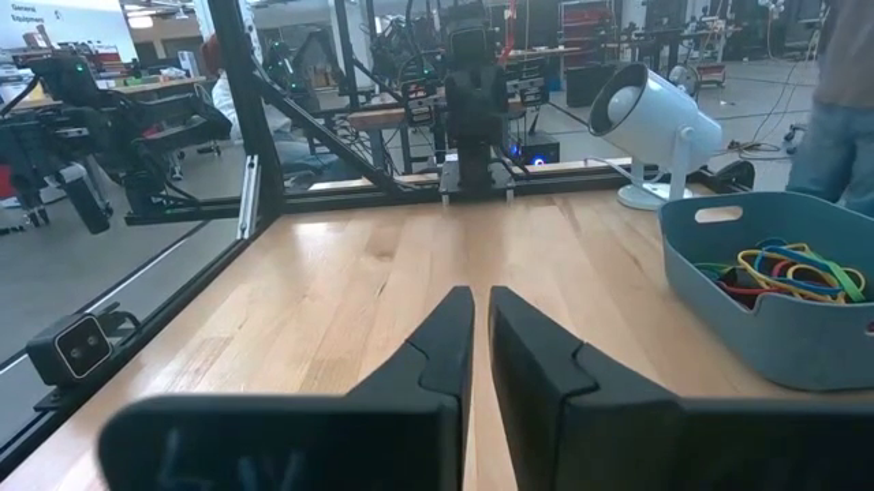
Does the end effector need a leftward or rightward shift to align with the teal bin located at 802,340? That's right.
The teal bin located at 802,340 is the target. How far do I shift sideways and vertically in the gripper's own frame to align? Move 0.225 metres to the right and 0.101 metres down.
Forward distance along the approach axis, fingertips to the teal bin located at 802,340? 0.148 metres.
